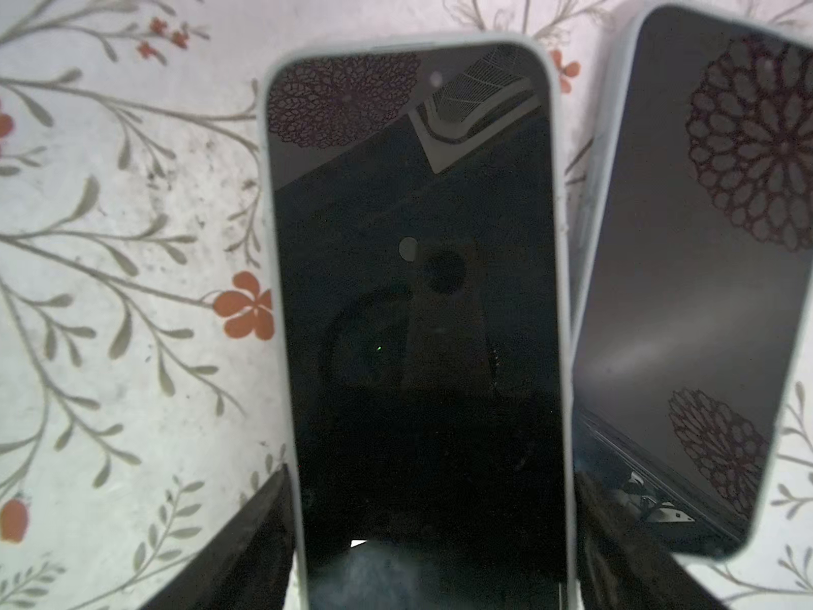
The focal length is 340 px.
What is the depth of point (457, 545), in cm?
9.0
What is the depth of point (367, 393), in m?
0.086
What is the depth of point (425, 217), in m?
0.085
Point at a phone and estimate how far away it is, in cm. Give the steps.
Location: (417, 214)
Opposite edges: (278, 335), (568, 318)
Size in pixels = √((568 - 278)² + (335 - 318)²) = 290 px
True size ≈ 7.4 cm
Depth = focal length × true size / size in pixels = 340 × 7.4 / 290 = 8.7 cm
